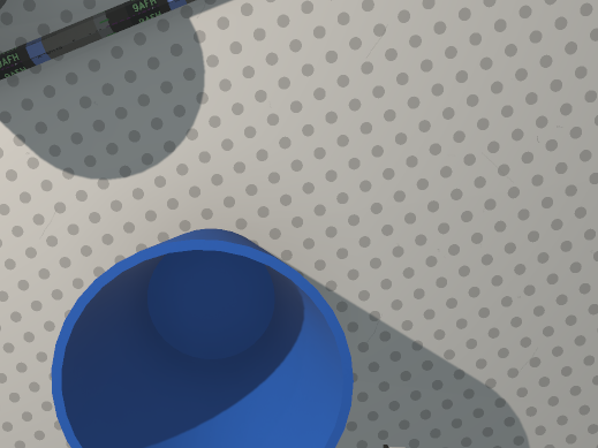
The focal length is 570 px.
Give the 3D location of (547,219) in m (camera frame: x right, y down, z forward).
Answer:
(0.107, -0.002, 0.265)

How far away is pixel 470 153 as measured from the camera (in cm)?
25.6

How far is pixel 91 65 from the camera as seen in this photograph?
23.0cm

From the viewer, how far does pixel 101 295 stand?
17.0 cm

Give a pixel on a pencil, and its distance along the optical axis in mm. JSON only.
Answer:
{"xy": [97, 27], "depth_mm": 220}

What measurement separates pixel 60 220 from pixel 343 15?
14.7 centimetres

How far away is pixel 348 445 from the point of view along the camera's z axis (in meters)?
0.274

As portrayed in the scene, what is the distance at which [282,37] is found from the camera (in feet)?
0.781

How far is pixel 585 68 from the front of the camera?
0.838ft

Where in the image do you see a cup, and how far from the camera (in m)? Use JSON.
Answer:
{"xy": [202, 377], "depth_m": 0.240}

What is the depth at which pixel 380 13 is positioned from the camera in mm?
241

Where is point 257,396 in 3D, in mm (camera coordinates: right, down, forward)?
(-16, 67, 221)

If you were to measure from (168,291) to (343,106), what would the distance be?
4.29 inches

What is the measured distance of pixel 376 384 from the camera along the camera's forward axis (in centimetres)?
27.0

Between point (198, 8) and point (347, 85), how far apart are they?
0.225 feet
